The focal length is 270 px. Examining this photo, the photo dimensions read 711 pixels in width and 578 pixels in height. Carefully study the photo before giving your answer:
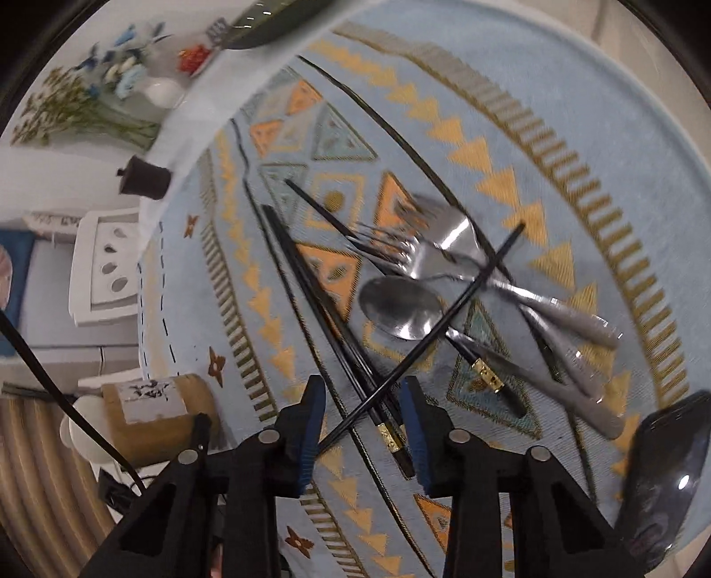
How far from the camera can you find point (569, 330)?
0.12 metres

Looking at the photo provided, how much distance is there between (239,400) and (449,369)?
196 mm

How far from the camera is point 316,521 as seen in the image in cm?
19.5

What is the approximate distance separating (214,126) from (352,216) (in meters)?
0.36

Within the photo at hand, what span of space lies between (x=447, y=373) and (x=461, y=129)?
0.520 ft

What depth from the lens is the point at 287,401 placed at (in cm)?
20.8

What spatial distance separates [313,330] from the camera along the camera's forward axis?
0.20 metres

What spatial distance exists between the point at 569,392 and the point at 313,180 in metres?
0.23

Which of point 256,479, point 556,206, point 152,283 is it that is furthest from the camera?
point 152,283

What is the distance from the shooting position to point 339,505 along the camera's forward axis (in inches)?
7.21

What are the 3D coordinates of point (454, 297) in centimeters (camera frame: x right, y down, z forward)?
(5.5, -1.0, 14.8)

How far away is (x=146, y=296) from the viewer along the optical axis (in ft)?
1.31

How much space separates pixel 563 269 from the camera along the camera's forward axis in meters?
0.12

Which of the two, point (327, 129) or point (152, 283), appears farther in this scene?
point (152, 283)

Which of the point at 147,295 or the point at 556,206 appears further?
the point at 147,295

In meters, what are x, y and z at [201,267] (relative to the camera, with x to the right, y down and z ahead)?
(-0.183, -0.057, 0.282)

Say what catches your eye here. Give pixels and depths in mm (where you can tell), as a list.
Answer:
- holder (150, 413): 196 mm
- dark bowl (271, 22)
- cloth (555, 111)
- spoon (400, 306): 158 mm

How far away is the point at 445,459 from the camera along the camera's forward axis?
2.78 inches
